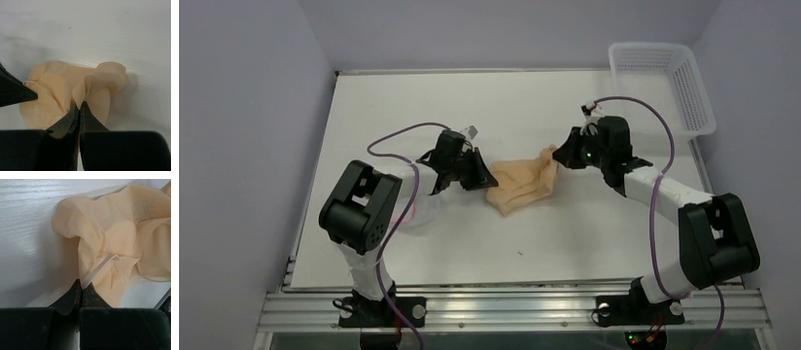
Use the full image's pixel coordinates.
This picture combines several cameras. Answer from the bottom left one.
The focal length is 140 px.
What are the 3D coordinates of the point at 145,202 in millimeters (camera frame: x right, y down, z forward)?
(78, -80, 178)

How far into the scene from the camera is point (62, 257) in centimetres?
14.6

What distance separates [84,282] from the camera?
0.125 m

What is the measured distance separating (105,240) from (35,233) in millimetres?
75

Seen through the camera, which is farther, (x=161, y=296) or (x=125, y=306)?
(x=161, y=296)

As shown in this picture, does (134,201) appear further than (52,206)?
Yes

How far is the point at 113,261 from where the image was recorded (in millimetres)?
178

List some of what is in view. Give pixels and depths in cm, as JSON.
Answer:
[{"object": "bra", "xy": [134, 232], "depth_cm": 19.2}]

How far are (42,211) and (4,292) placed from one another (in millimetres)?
75

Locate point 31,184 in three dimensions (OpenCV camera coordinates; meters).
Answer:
(-0.041, -0.061, 0.108)

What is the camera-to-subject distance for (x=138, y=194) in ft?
0.578

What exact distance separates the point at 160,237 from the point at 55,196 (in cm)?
14.6

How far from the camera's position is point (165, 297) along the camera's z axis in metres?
0.502

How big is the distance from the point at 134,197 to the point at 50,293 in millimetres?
158

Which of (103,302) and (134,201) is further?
(134,201)

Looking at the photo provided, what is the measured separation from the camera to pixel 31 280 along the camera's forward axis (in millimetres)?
130

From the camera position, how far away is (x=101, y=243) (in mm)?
152

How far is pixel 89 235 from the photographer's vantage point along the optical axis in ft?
0.430
